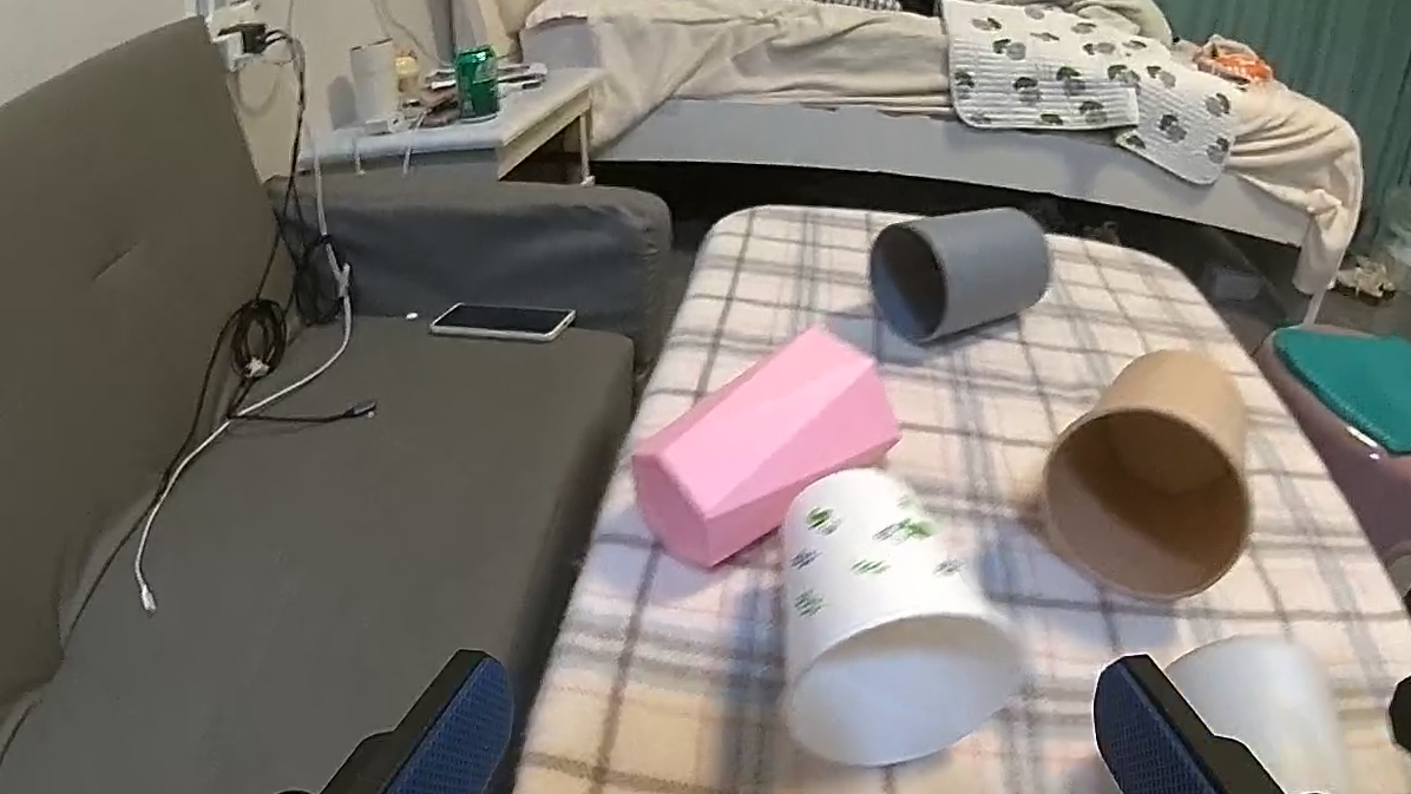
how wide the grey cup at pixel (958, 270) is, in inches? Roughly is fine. Approximately 3 in.
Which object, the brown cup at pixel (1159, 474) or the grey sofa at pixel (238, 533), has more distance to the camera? The grey sofa.
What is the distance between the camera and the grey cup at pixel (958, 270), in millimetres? Approximately 386 mm.
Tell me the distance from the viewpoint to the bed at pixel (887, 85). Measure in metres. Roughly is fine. Approximately 1.33 m.
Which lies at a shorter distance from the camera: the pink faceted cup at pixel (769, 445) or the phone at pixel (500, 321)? The pink faceted cup.
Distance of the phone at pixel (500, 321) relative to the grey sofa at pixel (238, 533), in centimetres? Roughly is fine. Approximately 39 cm.
